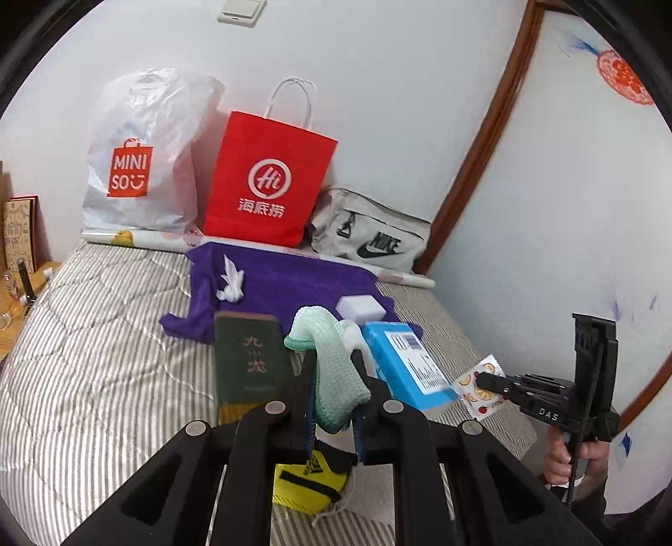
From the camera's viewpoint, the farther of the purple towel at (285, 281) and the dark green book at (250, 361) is the purple towel.
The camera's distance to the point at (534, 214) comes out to 0.550m.
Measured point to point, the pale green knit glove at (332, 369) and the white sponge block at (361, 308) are 0.355m apart.
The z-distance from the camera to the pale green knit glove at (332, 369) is 0.094m.
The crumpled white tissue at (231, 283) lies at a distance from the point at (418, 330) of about 0.332m.
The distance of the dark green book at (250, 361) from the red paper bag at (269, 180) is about 0.379m.
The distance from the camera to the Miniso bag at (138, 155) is 0.296m.
